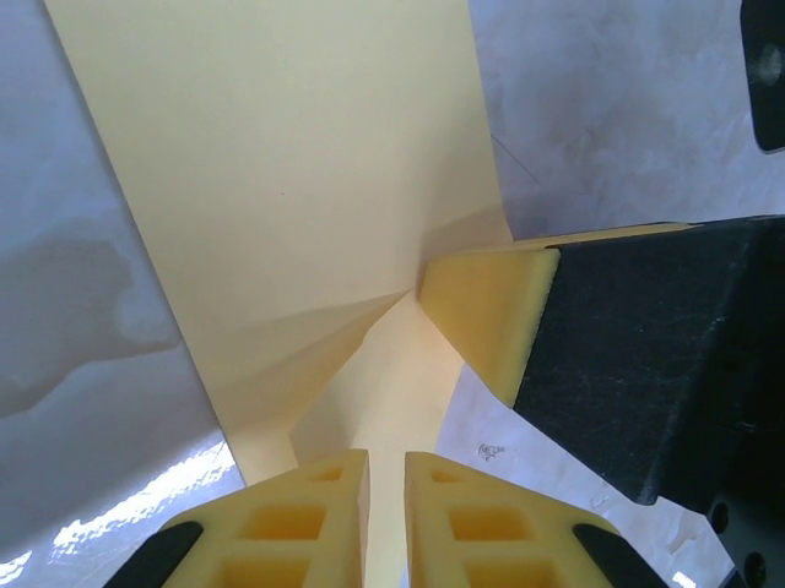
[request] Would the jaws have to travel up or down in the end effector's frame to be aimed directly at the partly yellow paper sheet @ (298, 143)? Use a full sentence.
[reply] For pointing at the partly yellow paper sheet @ (298, 143), the required vertical shift in the end effector's frame is up.
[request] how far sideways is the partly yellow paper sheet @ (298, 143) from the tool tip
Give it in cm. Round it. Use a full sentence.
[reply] For the fingers to line up with the partly yellow paper sheet @ (298, 143), the hand should shift 2 centimeters left.
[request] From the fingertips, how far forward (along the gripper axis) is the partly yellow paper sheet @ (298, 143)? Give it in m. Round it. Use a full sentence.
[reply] For the fingertips to be even with the partly yellow paper sheet @ (298, 143), the arm must advance 0.04 meters.
